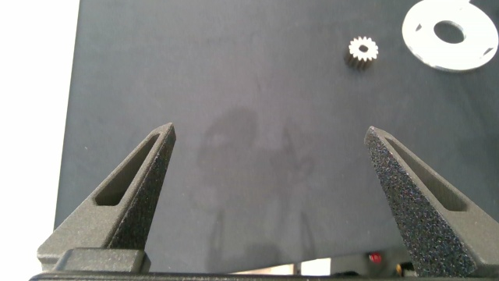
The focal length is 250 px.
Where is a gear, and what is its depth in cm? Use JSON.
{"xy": [362, 48], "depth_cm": 38.1}
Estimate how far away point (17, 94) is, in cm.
39.4
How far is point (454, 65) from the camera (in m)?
0.383
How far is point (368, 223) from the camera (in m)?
0.318
